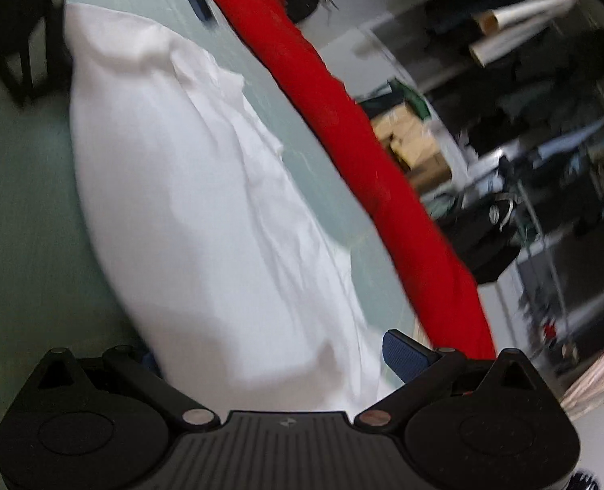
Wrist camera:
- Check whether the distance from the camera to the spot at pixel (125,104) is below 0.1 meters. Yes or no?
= No.
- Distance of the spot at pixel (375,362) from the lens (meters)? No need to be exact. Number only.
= 0.28
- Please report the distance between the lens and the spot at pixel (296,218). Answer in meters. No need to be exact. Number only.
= 0.28
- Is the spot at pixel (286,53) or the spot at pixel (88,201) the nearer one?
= spot at pixel (88,201)
